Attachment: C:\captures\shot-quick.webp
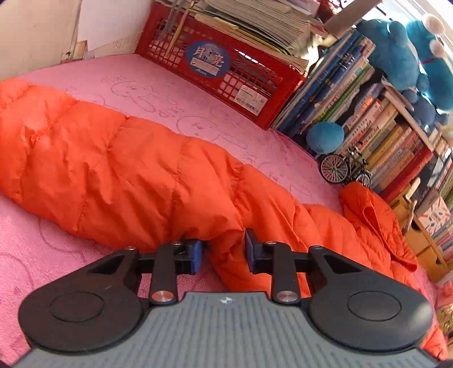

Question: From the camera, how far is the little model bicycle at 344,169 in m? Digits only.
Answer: 0.394

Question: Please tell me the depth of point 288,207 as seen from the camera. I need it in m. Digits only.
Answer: 0.157

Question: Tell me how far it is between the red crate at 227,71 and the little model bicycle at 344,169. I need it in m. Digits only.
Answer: 0.313

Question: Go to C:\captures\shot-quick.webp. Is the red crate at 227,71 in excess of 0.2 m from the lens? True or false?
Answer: true

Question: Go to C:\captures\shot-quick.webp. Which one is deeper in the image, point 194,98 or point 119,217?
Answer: point 194,98

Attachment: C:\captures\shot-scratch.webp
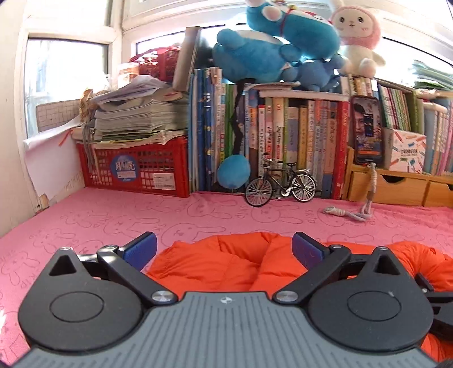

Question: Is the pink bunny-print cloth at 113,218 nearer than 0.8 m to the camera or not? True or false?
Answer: true

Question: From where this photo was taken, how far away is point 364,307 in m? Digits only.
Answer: 0.044

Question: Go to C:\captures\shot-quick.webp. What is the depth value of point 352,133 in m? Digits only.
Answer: 0.397

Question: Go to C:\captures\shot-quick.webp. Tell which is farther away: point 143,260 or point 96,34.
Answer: point 96,34

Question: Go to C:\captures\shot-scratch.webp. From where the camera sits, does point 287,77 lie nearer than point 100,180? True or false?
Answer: true

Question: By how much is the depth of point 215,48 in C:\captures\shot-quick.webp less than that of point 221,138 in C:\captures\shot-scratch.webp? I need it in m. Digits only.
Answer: 0.095

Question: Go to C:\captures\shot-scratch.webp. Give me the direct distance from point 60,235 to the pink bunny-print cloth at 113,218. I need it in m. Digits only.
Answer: 0.124

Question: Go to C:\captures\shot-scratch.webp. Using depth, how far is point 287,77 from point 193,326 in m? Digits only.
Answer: 0.479

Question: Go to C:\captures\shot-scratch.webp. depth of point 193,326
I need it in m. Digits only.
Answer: 0.046

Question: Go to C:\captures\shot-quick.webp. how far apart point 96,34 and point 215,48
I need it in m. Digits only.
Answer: 0.242

